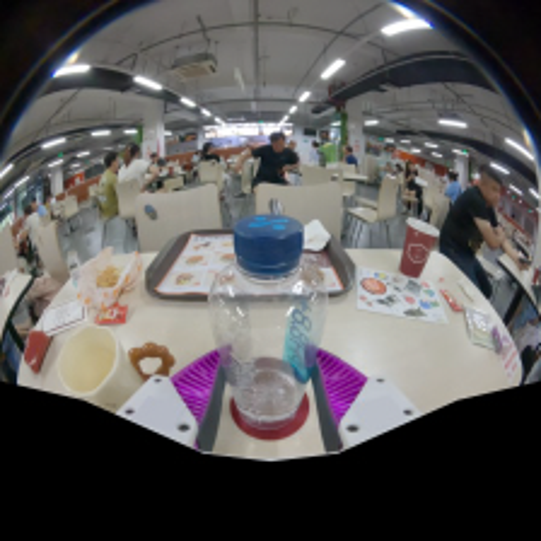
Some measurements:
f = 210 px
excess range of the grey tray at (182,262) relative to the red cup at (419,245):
8.4 centimetres
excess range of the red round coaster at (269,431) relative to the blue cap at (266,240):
9.8 centimetres
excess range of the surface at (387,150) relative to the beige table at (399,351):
562.4 centimetres
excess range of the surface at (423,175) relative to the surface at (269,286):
332.9 centimetres
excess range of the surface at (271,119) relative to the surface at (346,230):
343.0 centimetres
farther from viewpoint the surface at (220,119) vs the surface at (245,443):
the surface at (220,119)
